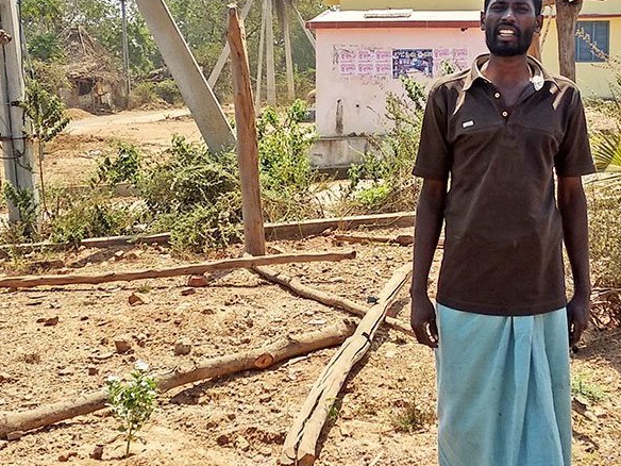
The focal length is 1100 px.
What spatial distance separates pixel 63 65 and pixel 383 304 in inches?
1068

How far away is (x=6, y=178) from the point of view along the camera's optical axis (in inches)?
426

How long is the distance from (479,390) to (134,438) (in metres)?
2.25

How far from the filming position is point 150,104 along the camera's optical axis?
3321cm

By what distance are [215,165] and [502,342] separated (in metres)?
7.70

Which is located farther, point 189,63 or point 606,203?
point 189,63

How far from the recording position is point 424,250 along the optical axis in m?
3.31

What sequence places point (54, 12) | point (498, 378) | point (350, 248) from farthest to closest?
1. point (54, 12)
2. point (350, 248)
3. point (498, 378)

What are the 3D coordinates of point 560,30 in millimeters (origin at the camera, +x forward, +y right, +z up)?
(6188, 1398, 1128)

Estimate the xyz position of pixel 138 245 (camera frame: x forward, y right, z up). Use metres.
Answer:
(10.04, -1.56, -0.11)

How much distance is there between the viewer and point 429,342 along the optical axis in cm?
339

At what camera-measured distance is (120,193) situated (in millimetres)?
13510

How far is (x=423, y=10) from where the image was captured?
73.7 ft

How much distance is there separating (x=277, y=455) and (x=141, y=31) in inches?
1411

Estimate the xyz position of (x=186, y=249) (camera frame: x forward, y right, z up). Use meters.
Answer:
(9.55, -1.07, -0.15)

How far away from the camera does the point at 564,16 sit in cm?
616

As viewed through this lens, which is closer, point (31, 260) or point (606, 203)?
point (606, 203)

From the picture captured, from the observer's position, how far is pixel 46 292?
8363 mm

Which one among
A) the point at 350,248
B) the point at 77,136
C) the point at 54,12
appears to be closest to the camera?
the point at 350,248

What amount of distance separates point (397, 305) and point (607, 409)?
2.13 meters

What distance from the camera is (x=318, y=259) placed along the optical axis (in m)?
8.72

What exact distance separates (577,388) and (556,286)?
2.47 metres

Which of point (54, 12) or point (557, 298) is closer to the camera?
point (557, 298)
